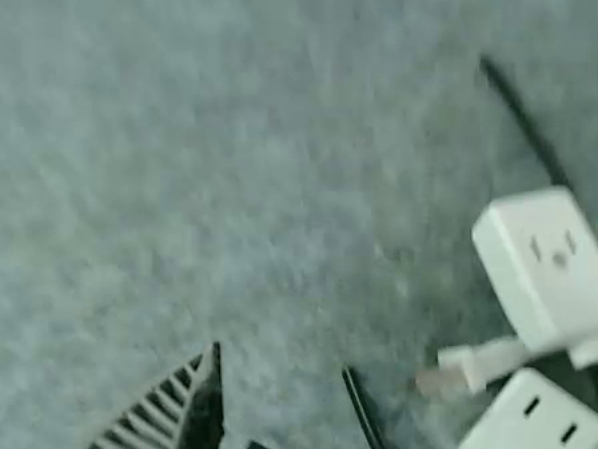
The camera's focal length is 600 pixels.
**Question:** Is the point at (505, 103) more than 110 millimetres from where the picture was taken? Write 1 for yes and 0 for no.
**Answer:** 1

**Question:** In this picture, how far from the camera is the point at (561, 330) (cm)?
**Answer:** I'd estimate 18.2 centimetres.

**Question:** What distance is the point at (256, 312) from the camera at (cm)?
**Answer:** Maybe 22.3 centimetres.

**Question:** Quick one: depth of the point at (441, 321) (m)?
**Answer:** 0.211 metres or so.

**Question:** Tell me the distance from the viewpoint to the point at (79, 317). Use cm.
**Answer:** It's about 23.3 centimetres away.

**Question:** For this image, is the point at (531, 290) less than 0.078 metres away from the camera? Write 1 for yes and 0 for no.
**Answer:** 0

